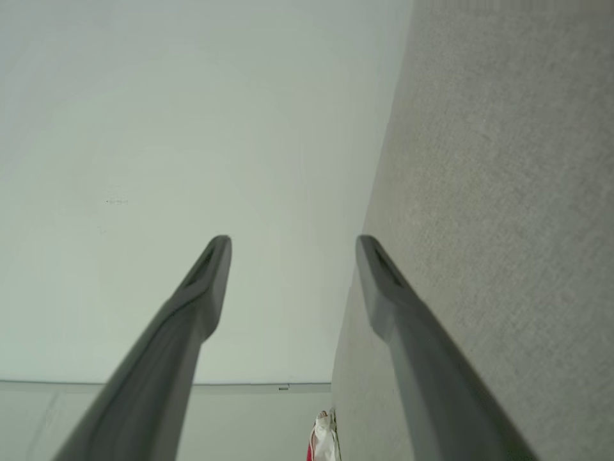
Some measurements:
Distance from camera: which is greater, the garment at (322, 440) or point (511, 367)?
the garment at (322, 440)

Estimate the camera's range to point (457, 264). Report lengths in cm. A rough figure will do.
approximately 22 centimeters

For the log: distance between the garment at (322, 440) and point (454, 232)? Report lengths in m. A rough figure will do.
approximately 0.58 meters

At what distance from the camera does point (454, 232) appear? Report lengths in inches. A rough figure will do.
approximately 9 inches

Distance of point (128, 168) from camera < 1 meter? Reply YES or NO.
YES

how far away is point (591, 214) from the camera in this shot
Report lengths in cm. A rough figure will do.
approximately 13 centimeters

